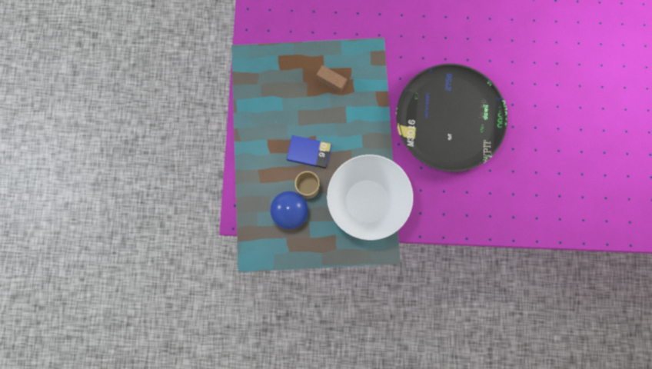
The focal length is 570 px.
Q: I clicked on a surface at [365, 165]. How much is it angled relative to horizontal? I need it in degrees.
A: 62
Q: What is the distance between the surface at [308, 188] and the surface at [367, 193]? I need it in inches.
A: 4
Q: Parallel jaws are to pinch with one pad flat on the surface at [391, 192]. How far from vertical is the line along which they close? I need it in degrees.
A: 55
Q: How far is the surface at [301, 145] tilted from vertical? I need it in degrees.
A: 90
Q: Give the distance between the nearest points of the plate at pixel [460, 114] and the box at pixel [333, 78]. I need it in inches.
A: 4
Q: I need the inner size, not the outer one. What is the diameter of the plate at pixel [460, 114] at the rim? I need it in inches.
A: 8
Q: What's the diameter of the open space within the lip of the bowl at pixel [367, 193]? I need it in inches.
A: 6
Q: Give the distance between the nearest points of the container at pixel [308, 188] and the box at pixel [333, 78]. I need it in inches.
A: 7
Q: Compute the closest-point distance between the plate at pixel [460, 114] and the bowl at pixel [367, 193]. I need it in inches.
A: 2
